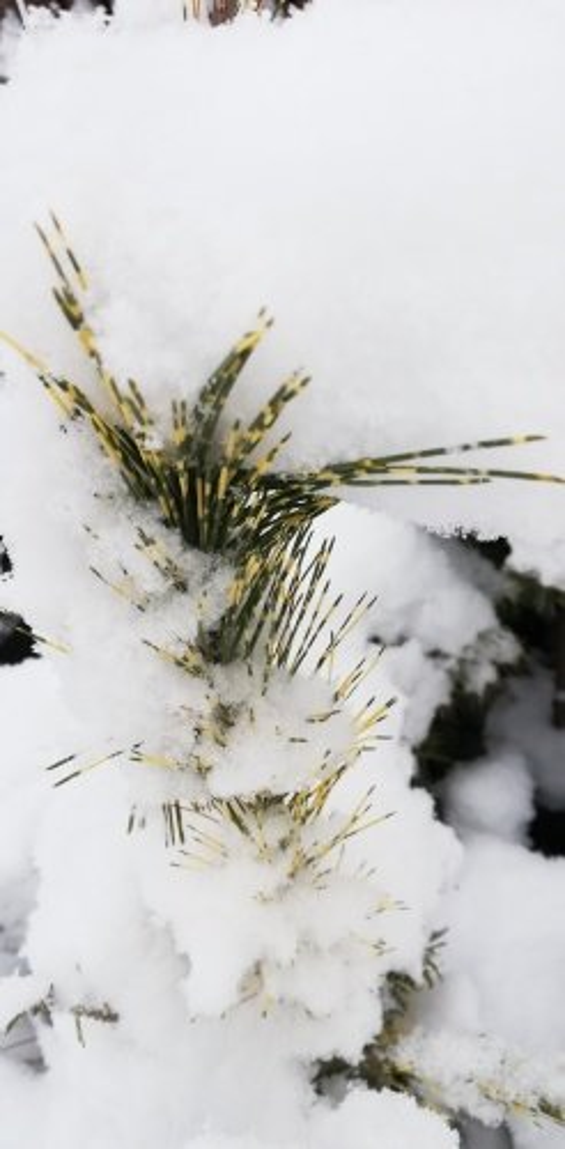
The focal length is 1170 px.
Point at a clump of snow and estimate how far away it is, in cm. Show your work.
Location: (492, 796)
Endpoints: (446, 798), (531, 793)
Size in the image = sqrt((531 - 446)**2 + (798 - 793)**2) = 85 px
Actual size ~ 4.2 cm
Distance from the camera = focal length * actual size / size in the image = 1170 * 4.2 / 85 = 57.8 cm
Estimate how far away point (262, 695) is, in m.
0.342
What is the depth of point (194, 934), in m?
0.386
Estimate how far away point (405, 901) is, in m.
0.450
